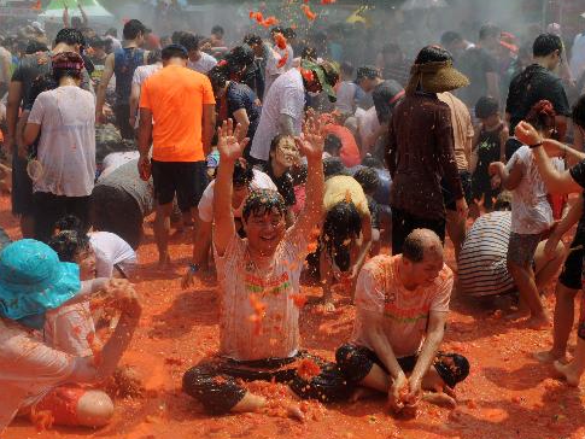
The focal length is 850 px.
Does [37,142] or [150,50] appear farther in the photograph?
[150,50]

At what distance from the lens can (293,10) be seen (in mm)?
23101

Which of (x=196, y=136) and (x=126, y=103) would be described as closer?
(x=196, y=136)

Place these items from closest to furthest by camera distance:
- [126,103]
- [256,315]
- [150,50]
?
[256,315]
[126,103]
[150,50]

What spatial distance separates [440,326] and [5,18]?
3910cm

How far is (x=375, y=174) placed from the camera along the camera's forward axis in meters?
8.32

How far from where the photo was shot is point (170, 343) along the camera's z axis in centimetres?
648

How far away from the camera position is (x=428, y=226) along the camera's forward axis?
21.5 ft

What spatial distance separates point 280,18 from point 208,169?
53.8 feet

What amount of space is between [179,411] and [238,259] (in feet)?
3.31

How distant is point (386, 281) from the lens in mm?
5341

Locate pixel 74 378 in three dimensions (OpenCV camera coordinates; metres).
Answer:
(-1.00, 0.73, 3.92)

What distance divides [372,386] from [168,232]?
3575 millimetres

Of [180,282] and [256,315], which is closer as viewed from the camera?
[256,315]

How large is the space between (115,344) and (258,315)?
1399 mm

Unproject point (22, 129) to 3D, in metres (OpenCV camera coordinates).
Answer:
(-2.50, -0.83, 7.93)

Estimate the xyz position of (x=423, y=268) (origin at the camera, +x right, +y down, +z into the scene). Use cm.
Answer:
(78, 29, 508)

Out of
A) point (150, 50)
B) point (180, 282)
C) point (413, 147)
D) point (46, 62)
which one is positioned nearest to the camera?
point (413, 147)

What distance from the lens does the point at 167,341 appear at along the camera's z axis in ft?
21.3

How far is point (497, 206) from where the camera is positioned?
328 inches

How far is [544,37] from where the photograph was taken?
7.84m

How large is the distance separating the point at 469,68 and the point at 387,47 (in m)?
2.26

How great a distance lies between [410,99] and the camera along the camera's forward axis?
640 cm
